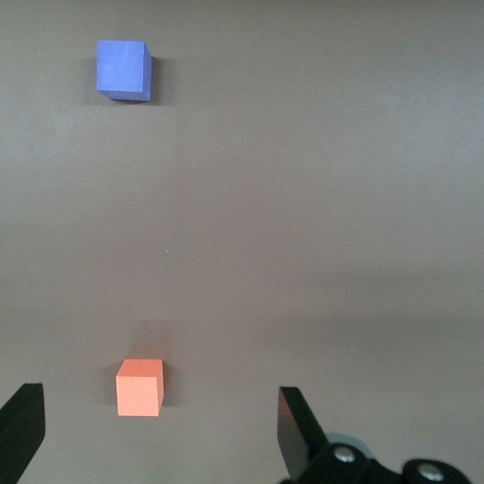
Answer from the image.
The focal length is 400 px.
> How big is the gap between the gripper tips and the blue block located at 123,61, in inches? Number only.
17.6
> The orange block located at 139,380, left or right of the fingertips, and how much, in inches? Number only. Positive means right.
-2.4
> Advance the TCP 9 in along its approach direction: would it remain short of the orange block located at 139,380? (yes/no)
yes
